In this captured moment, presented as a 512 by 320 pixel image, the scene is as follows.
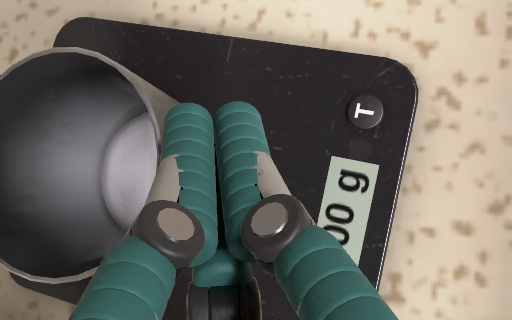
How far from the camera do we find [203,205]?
3.92 inches

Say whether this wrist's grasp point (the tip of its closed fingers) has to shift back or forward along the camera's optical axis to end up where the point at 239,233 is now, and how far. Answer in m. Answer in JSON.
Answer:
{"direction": "back", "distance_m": 0.034}

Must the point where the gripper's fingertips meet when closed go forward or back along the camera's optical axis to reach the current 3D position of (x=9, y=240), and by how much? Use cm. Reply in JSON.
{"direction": "forward", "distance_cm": 6.3}

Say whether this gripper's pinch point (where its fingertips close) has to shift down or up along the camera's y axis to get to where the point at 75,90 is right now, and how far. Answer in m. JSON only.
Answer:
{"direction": "up", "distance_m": 0.030}

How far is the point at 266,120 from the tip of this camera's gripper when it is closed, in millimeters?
123

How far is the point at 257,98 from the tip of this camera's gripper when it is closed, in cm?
12.7

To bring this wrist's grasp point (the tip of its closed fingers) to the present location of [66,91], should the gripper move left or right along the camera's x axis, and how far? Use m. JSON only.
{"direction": "left", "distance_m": 0.076}

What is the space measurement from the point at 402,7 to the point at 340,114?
71mm

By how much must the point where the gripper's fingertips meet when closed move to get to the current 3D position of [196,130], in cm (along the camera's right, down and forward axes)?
(-0.4, -0.5, -1.0)

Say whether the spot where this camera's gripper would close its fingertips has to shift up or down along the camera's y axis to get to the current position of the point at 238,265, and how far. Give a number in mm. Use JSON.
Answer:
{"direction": "down", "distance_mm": 26}

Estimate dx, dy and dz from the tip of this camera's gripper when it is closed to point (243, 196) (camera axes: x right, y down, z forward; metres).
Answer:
(0.009, 0.010, -0.028)

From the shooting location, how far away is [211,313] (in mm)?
102

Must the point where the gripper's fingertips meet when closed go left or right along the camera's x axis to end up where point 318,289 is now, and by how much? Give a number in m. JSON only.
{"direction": "right", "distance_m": 0.022}

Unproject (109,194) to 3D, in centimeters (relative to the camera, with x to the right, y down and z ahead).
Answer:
(-8.4, 2.0, 26.9)

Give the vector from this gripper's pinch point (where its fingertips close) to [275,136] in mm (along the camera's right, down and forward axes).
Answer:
(22, -10, 119)

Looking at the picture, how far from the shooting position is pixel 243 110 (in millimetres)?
127

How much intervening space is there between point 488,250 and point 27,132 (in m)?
0.230

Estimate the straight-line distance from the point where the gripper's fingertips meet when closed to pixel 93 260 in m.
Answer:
0.108

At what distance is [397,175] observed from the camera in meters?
0.230

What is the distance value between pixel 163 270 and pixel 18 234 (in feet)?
0.477
